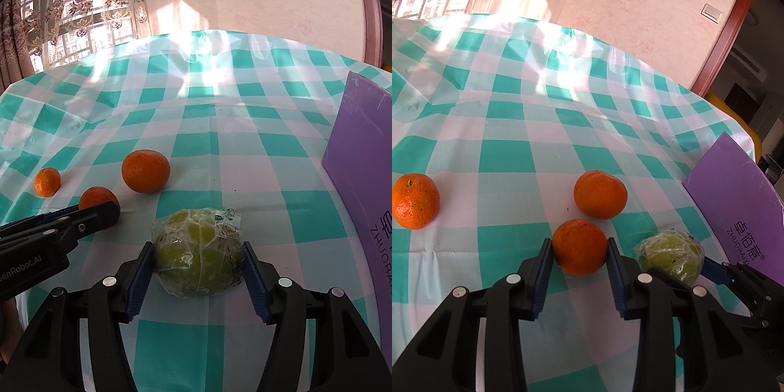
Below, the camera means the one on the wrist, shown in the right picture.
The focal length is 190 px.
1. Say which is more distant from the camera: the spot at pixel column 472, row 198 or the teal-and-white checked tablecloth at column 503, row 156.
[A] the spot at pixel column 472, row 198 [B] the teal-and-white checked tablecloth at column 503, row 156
[B]
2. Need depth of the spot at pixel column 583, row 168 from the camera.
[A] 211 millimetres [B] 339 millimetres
[A]
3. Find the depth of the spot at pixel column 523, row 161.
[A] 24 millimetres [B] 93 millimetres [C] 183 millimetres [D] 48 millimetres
[C]
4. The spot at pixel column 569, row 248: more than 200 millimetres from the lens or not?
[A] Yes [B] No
[B]
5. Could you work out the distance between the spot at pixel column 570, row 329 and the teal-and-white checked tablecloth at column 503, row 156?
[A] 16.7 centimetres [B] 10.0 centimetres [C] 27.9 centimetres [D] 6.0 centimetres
[A]
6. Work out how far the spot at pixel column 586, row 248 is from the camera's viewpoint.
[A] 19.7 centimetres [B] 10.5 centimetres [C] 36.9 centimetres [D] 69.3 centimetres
[B]
